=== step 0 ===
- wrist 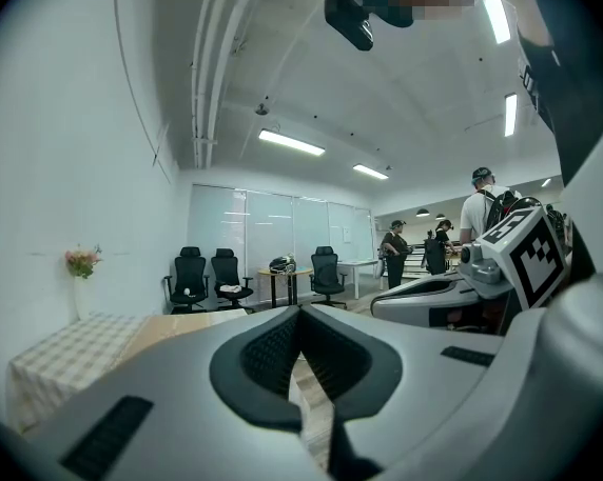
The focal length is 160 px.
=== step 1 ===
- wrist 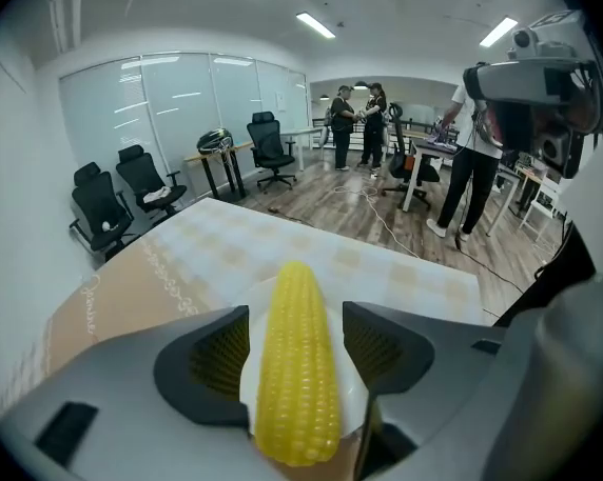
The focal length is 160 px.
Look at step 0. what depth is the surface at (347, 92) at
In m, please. The camera is 2.02 metres from the surface at (347, 92).
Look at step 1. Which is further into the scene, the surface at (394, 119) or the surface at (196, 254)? The surface at (394, 119), it's more distant.
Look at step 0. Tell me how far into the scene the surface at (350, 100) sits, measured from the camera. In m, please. It's 2.20 metres away.
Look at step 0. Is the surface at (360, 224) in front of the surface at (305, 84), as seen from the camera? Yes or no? no
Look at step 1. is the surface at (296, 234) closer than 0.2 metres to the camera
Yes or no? no
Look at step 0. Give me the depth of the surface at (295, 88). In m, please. It's 1.96 metres away.
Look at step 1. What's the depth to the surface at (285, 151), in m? That's 3.08 metres.
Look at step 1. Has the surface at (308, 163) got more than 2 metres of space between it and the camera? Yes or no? yes
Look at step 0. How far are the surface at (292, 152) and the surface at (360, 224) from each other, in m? My estimate is 2.92 metres.
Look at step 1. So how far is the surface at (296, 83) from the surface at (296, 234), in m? Straight line: 4.90 metres.
